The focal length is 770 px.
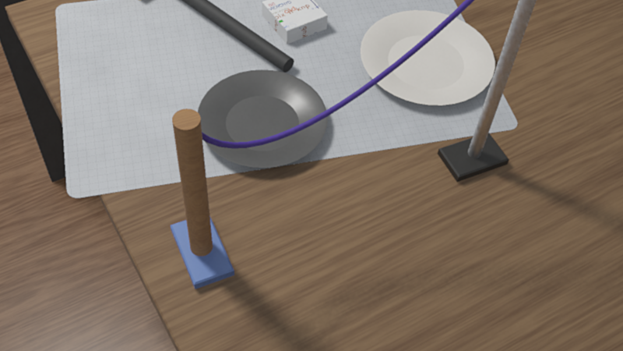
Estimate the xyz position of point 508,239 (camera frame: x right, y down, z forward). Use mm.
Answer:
(259, 84, 1003)

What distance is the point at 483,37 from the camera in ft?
3.98

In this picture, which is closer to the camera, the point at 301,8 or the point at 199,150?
the point at 199,150

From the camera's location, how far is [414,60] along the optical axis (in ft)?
3.91

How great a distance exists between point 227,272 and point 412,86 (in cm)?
42.1

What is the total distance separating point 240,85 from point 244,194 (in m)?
0.19

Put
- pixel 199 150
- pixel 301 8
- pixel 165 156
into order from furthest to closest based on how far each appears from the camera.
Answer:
pixel 301 8
pixel 165 156
pixel 199 150

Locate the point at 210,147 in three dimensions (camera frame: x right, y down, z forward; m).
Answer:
(-0.138, -0.038, 1.048)

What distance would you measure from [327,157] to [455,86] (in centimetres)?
24.0

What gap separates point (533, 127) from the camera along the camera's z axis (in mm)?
1125

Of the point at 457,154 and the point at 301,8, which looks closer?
the point at 457,154

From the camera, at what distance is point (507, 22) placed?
126.4cm

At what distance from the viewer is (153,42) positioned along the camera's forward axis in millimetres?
1192

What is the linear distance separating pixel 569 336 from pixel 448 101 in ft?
1.25

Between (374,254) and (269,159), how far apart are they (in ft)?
0.65

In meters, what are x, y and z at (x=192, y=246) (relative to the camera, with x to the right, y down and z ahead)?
(-0.145, 0.086, 0.934)

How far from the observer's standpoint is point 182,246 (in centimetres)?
95.4

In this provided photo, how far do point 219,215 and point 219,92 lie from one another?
0.678ft

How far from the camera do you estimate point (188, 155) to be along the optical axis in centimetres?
79.0

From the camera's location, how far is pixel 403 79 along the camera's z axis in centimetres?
116.5

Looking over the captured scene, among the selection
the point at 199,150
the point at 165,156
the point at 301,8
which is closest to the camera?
the point at 199,150

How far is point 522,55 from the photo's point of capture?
121.7 cm
